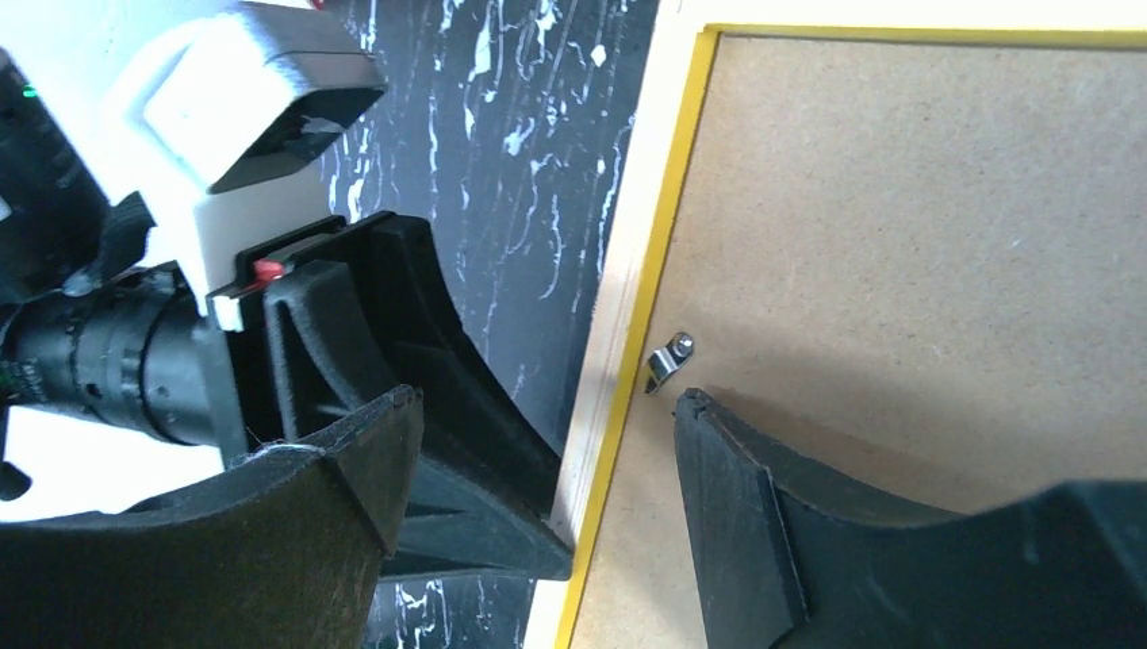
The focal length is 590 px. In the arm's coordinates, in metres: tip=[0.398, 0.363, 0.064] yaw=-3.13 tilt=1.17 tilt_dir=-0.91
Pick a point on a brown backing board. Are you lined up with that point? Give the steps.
Brown backing board: pixel (901, 291)
Where the gripper would land if it went straight down: (635, 388)
Offset right in the image ≈ 0.070 m
Offset up in the image ≈ 0.027 m
Image right, in the arm's axes = (cos(yaw), sin(yaw)) = (cos(-3.13), sin(-3.13)) = (-1.000, -0.012)
Image up, in the arm's axes = (-sin(yaw), cos(yaw)) = (0.012, -1.000)
Move = offset right × image right + offset up × image up = 0.070 × (-1.000, -0.012) + 0.027 × (0.012, -1.000) = (-0.070, -0.028) m
Goal = tip + move = (0.398, 0.363) + (-0.070, -0.028) = (0.328, 0.335) m
Length of the move = √((-0.070)² + (-0.028)²) = 0.075 m
Lined up (within 0.02 m)? 0.075 ≥ 0.02, so no
